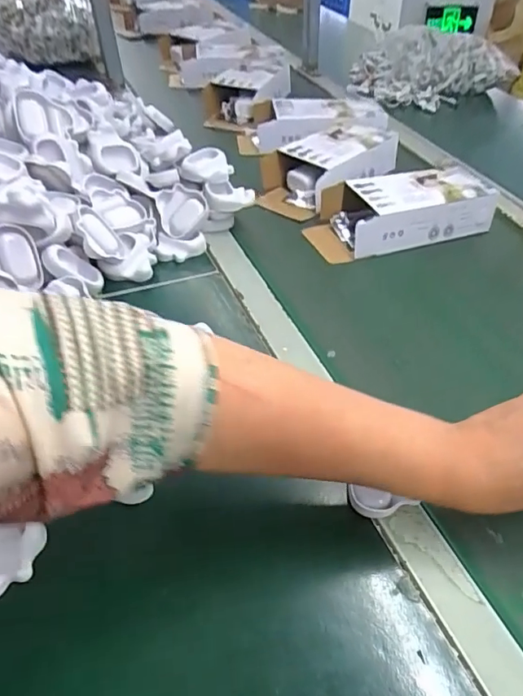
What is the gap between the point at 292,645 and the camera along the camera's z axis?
0.276m

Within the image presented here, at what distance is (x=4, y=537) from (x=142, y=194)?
1.503 ft

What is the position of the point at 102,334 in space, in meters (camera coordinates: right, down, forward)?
(-0.079, -0.001, 0.260)

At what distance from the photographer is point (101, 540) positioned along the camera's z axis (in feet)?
1.153

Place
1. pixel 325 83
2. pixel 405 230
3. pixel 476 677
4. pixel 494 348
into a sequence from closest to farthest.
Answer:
pixel 476 677, pixel 494 348, pixel 405 230, pixel 325 83

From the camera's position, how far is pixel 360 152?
2.476 feet

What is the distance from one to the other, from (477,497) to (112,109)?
732 millimetres

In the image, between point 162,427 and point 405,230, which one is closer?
point 162,427

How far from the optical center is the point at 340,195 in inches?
27.00

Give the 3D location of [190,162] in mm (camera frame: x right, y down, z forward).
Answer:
(-84, -220, 699)

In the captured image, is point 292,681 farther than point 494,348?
No

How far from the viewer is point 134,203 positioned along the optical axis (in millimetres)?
655

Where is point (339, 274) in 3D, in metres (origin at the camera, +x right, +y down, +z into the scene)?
(0.104, -0.081, 0.636)

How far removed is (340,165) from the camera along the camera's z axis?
73.6 centimetres

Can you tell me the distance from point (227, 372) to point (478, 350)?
40.3cm

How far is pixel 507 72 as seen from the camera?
1133mm

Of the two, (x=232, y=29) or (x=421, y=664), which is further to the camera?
(x=232, y=29)

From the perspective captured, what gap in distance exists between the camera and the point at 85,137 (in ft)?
2.223

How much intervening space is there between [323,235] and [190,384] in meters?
0.472

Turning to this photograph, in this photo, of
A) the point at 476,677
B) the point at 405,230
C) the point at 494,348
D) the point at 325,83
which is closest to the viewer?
the point at 476,677

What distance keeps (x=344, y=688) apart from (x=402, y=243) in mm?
538

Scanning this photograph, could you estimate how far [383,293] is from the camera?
23.75 inches

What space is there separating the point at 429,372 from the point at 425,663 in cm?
36.9
